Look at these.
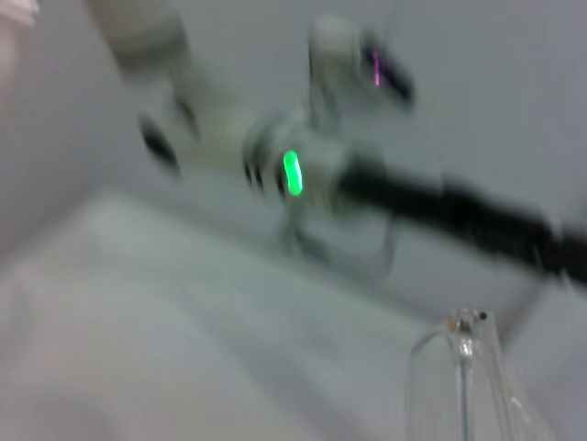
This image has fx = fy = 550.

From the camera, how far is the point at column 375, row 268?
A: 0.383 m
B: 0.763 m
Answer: B: 0.763 m
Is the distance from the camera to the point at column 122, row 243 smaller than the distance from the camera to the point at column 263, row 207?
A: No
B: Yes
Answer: B: Yes
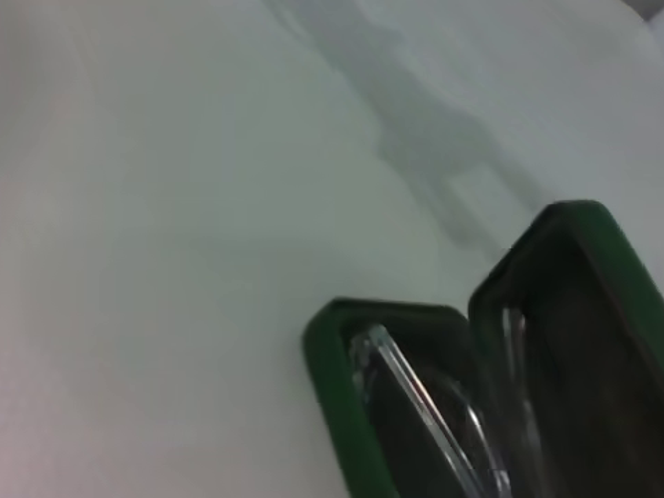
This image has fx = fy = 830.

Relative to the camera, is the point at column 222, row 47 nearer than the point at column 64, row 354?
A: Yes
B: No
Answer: B: No
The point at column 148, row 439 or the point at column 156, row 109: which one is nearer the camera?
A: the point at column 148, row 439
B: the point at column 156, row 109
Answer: A: the point at column 148, row 439
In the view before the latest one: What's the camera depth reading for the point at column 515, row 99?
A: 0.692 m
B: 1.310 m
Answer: A: 0.692 m
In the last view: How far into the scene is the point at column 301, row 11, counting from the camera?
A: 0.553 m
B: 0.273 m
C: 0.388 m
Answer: C: 0.388 m
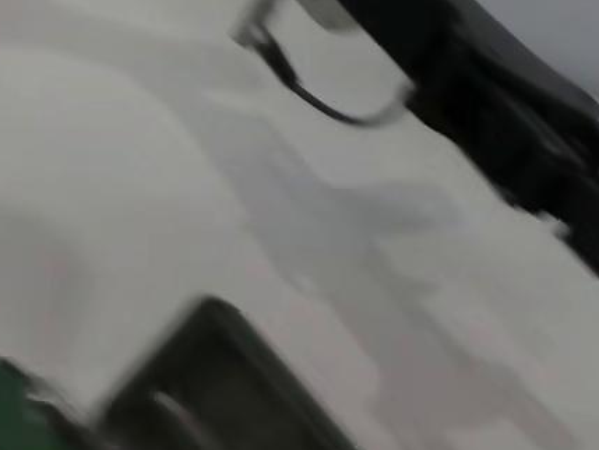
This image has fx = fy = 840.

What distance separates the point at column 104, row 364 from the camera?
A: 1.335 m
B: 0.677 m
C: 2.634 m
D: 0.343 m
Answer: D: 0.343 m
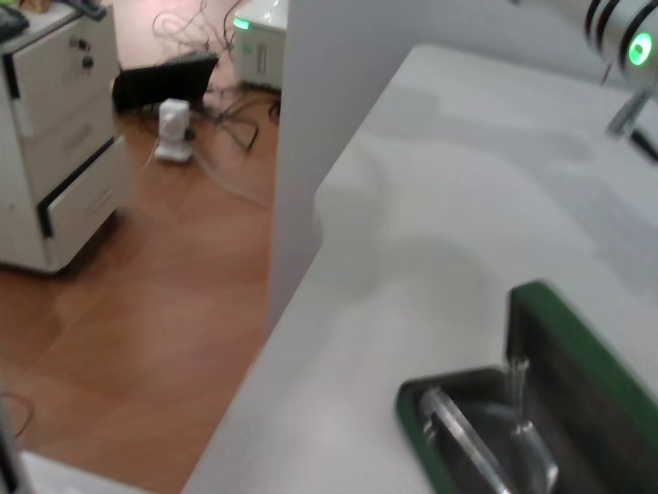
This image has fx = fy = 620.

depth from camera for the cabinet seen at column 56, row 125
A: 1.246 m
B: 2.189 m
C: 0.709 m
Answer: A: 1.246 m
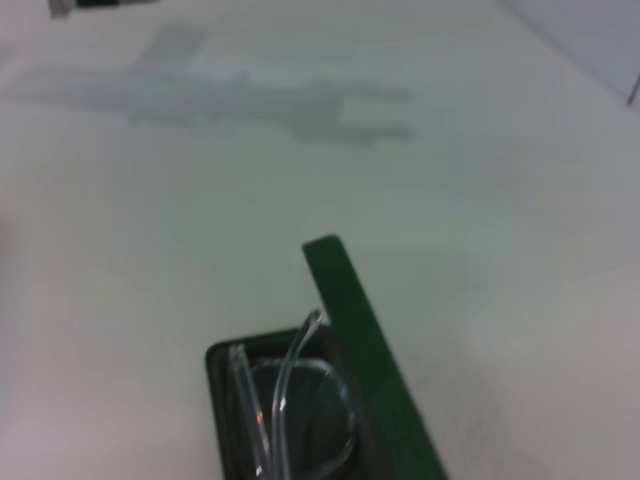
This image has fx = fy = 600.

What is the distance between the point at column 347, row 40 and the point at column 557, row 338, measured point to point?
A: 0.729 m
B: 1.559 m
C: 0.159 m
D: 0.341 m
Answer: D: 0.341 m
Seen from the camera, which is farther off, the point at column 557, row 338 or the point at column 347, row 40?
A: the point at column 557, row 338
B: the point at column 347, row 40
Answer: B: the point at column 347, row 40
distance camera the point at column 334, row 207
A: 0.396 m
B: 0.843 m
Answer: A: 0.396 m
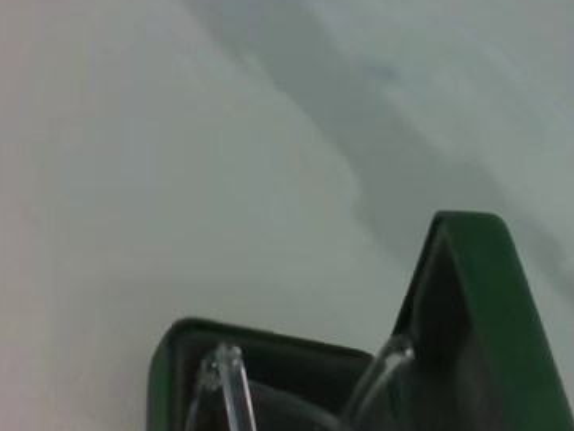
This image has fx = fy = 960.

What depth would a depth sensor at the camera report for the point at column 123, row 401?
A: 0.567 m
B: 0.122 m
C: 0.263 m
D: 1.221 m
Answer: C: 0.263 m
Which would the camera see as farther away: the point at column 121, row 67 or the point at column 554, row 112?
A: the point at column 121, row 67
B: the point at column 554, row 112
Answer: B: the point at column 554, row 112
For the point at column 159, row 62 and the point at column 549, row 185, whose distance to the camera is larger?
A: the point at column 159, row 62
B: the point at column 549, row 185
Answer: B: the point at column 549, row 185
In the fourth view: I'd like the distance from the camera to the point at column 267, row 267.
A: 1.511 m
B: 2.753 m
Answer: A: 1.511 m
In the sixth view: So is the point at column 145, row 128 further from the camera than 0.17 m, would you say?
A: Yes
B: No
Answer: A: Yes
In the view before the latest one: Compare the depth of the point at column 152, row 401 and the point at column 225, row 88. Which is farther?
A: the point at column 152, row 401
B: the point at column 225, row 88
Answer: B: the point at column 225, row 88
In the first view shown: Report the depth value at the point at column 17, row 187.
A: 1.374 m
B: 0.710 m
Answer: B: 0.710 m
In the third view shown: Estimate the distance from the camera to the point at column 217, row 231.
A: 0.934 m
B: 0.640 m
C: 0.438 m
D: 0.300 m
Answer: C: 0.438 m
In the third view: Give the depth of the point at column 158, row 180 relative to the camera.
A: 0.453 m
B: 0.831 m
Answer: A: 0.453 m
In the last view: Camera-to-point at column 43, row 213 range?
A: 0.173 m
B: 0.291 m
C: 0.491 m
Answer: B: 0.291 m
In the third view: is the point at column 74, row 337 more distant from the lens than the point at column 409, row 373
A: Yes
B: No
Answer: B: No
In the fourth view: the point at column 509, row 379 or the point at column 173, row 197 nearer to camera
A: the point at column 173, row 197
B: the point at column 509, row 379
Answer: B: the point at column 509, row 379
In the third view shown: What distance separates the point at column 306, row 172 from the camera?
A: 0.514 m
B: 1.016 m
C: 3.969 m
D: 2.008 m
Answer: A: 0.514 m
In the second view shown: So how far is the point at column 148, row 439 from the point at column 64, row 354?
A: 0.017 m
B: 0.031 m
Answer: B: 0.031 m
